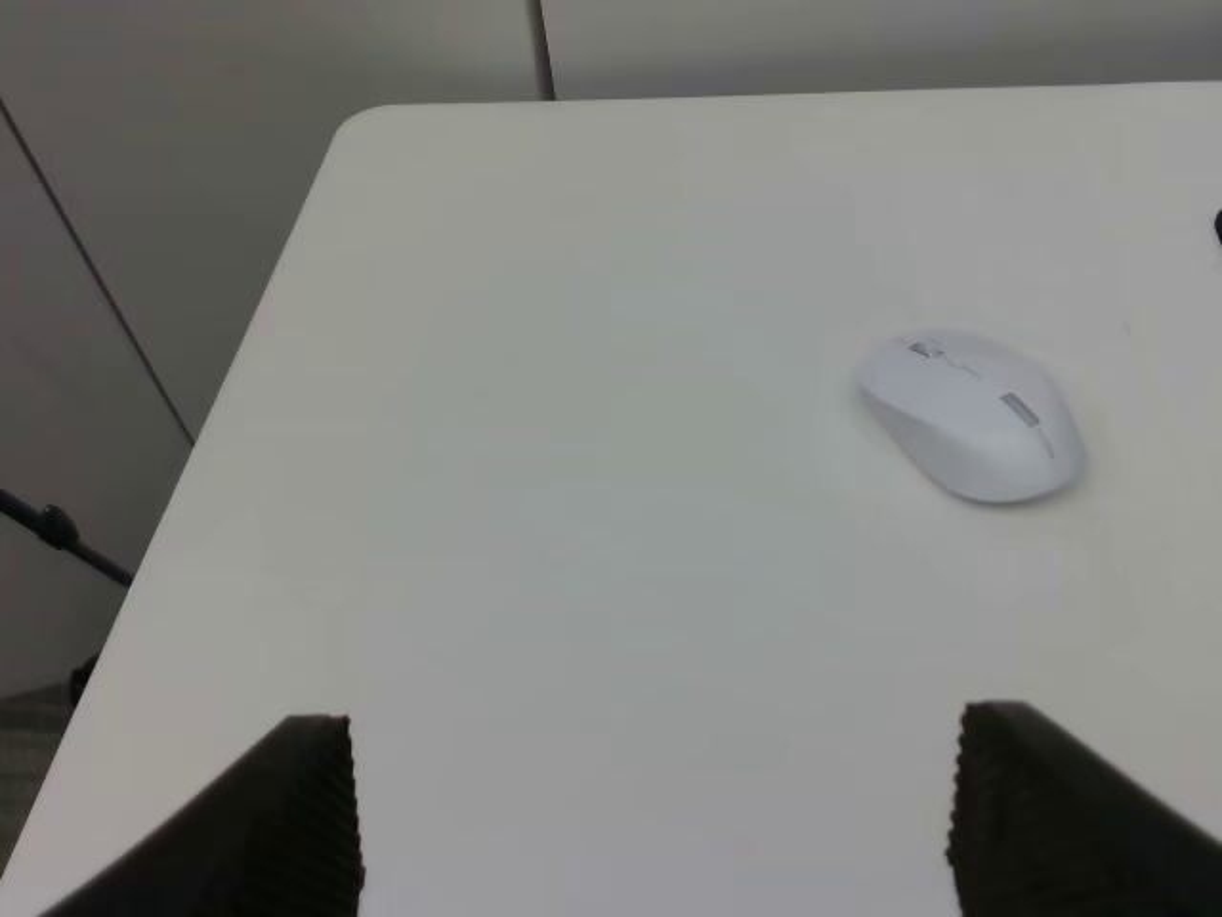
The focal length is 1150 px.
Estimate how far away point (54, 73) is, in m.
0.693
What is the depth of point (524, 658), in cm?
42.5
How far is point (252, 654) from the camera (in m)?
0.434
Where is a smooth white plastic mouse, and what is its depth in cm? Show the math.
Position in the image: (969, 409)
Edges: (914, 463), (1037, 365)
Apparent span = √((1037 − 914)² + (463 − 365)²) = 157 px
Physical span ≈ 6.3 cm
Distance = focal length × physical span / apparent span = 1150 × 6.3 / 157 = 46.1 cm
